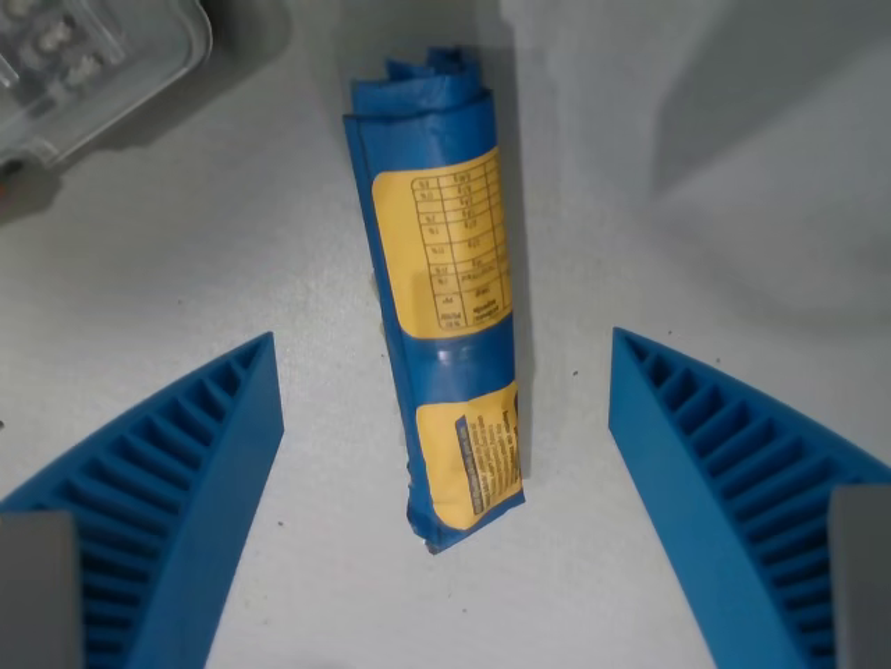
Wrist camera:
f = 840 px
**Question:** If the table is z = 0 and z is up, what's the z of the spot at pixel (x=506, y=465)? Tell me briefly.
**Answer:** Its height is 25 mm.

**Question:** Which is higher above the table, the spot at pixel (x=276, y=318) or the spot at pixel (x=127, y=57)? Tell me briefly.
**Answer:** The spot at pixel (x=127, y=57) is higher.

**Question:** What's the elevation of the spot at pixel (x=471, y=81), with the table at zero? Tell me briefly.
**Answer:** Its height is 24 mm.

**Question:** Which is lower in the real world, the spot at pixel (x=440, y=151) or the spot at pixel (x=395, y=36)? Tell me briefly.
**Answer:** The spot at pixel (x=395, y=36) is lower.

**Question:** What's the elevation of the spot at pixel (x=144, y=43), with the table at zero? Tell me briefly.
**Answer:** It's 20 mm up.

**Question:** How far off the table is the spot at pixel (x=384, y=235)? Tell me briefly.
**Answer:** Its height is 23 mm.

